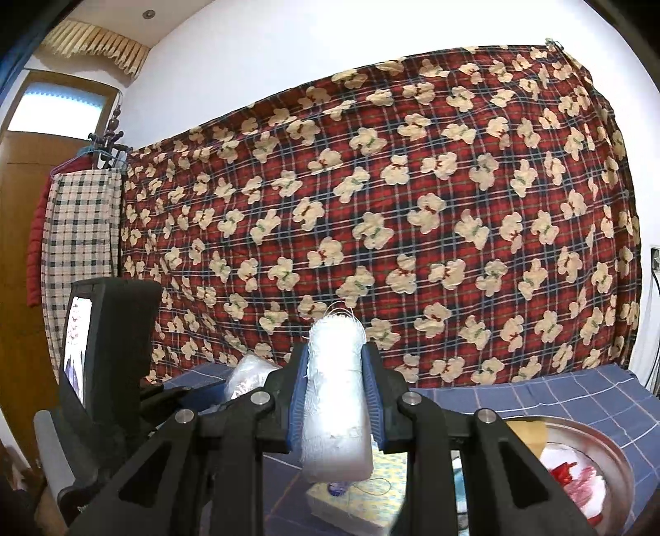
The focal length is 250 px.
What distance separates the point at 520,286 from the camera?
419 mm
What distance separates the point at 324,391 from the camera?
101 mm
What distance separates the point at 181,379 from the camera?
547 mm
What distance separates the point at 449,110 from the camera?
420 mm
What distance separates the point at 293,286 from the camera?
535 mm
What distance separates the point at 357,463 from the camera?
85 mm
